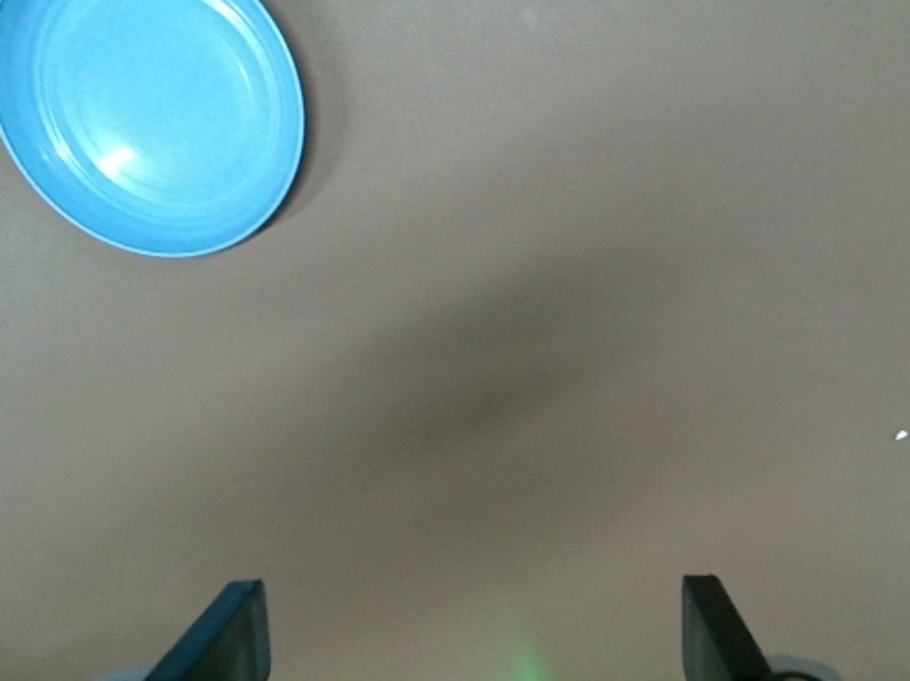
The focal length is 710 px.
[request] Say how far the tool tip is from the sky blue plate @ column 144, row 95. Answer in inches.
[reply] I estimate 16.9 in.
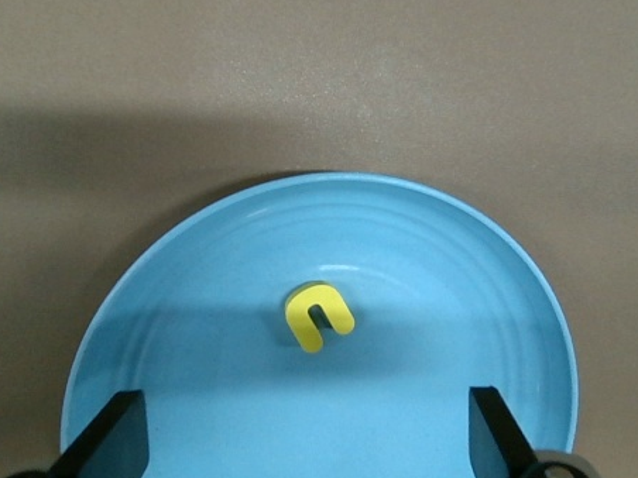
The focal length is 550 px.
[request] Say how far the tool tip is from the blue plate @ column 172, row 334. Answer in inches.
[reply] I estimate 2.8 in.
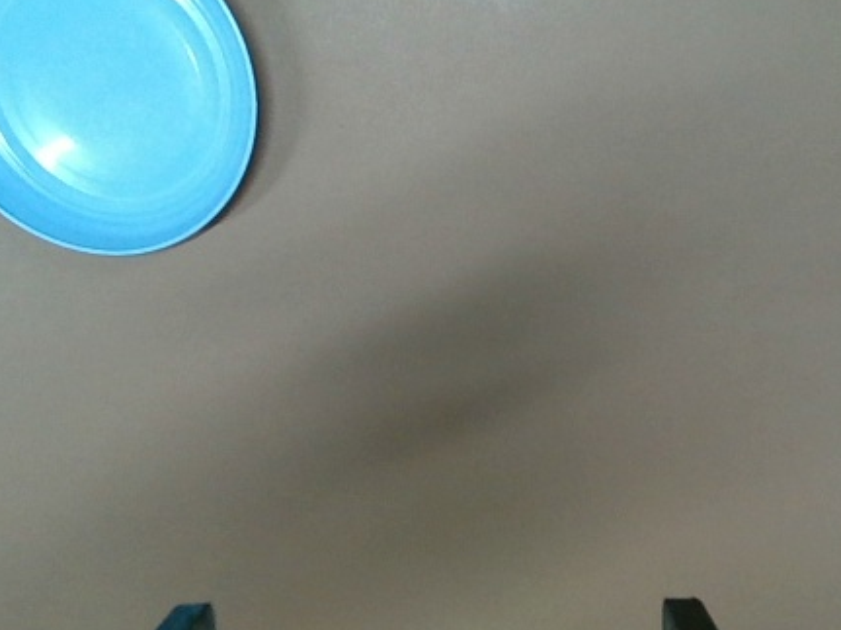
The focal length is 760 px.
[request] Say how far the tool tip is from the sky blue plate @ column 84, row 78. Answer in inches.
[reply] I estimate 16.9 in.
